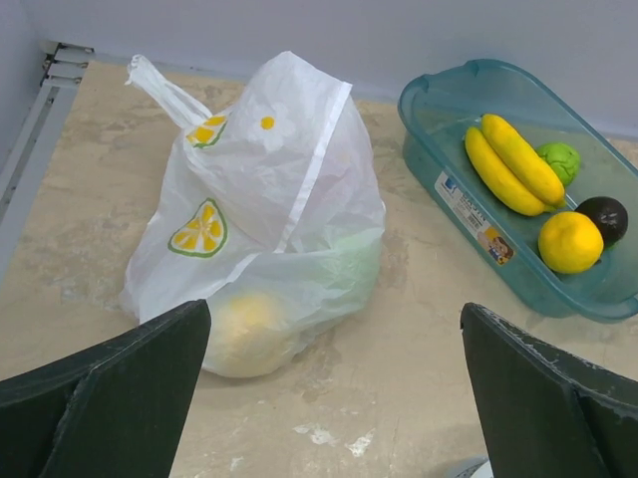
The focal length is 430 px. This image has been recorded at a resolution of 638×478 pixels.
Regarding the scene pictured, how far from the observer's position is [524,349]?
96mm

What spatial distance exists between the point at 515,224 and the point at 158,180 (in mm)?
438

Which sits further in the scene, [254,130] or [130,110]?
[130,110]

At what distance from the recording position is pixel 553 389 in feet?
0.253

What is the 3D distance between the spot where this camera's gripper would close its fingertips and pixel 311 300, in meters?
0.207

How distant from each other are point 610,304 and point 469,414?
180 mm

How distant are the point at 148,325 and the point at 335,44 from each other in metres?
0.546

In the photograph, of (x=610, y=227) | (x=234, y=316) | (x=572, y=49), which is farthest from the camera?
(x=572, y=49)

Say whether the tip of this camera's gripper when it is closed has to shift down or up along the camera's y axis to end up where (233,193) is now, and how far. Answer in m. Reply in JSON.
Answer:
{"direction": "up", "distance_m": 0.064}

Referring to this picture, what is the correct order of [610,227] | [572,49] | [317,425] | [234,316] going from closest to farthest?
[234,316] < [317,425] < [610,227] < [572,49]

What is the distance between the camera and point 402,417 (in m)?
0.395

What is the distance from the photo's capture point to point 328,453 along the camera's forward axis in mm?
370

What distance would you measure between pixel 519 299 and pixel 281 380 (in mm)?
289

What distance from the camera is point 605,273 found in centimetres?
52.0

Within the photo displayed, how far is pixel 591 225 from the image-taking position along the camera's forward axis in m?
0.464

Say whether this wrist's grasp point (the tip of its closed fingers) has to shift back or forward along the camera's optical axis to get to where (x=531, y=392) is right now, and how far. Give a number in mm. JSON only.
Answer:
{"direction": "back", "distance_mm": 61}

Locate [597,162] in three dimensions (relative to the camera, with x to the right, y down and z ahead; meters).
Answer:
(0.371, -0.102, 0.538)

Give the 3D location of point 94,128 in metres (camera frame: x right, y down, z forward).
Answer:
(-0.255, -0.126, 0.510)

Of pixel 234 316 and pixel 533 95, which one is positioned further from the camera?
pixel 533 95

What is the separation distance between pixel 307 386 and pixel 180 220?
0.639 feet

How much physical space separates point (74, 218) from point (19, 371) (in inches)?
5.97

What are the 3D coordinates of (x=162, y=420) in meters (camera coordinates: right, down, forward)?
(-0.041, 0.048, 0.115)

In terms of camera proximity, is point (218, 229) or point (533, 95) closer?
point (218, 229)

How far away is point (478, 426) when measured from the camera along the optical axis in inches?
15.75

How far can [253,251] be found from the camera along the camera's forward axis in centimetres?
38.3

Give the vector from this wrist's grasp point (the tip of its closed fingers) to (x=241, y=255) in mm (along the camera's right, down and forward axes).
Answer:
(-72, -11, 233)

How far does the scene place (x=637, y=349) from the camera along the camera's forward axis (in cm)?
47.3
